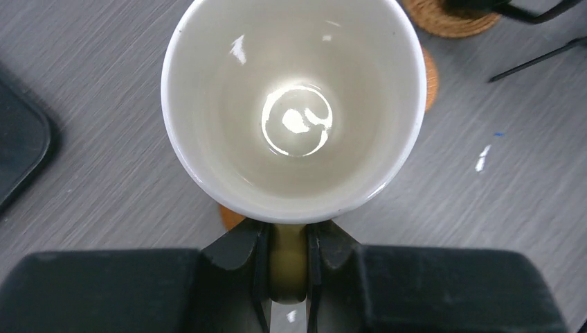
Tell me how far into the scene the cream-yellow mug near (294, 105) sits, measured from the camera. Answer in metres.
Estimated at 0.140 m.
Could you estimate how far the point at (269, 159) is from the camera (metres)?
The depth is 0.135 m.
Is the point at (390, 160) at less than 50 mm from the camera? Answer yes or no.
no
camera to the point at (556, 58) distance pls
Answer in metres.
It's 0.295 m away.
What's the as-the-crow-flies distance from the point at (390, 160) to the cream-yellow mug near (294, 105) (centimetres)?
Roughly 6.0 cm in a straight line.
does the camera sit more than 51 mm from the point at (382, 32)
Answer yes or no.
yes
